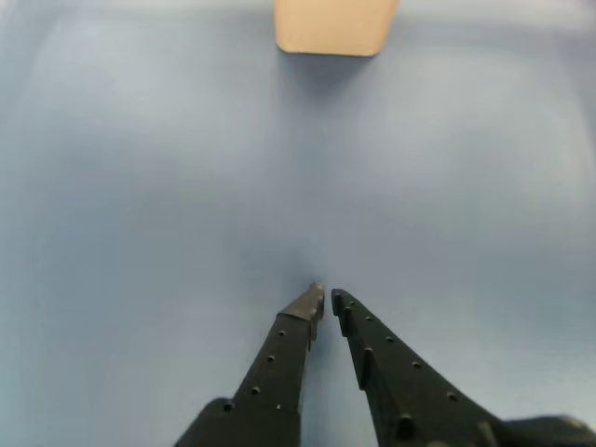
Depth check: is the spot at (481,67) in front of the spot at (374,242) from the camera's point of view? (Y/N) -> N.
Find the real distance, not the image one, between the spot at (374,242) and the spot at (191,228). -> roughly 113 mm
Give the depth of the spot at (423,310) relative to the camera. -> I'd say 131 mm.
